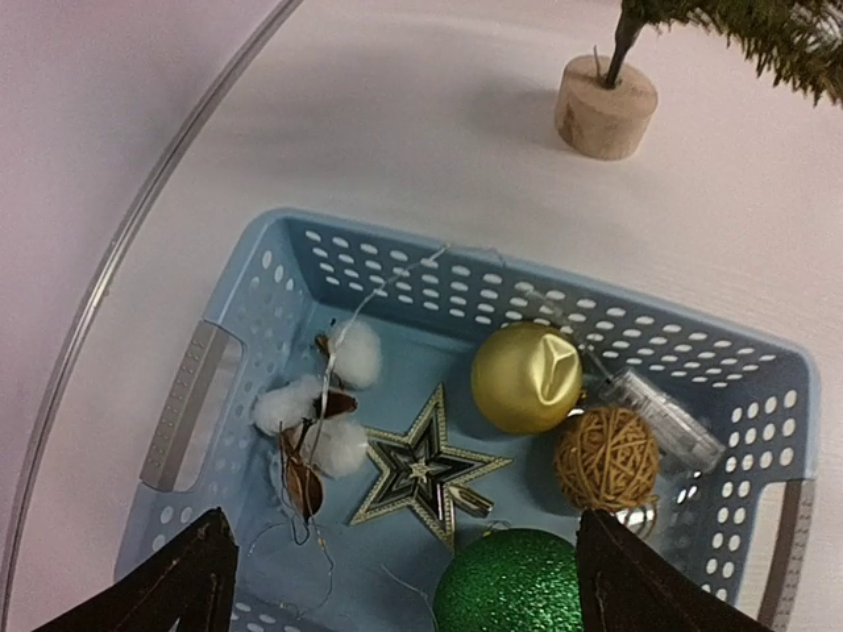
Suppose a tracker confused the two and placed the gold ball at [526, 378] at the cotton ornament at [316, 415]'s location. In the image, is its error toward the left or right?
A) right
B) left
B) left

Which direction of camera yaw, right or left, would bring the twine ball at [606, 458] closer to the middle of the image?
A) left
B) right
B) right

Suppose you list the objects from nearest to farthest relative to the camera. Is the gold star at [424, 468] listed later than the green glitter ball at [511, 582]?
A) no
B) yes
B) yes

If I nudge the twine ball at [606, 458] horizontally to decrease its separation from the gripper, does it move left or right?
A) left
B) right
A) left

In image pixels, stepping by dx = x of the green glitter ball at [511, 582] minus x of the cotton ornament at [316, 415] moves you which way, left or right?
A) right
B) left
A) right

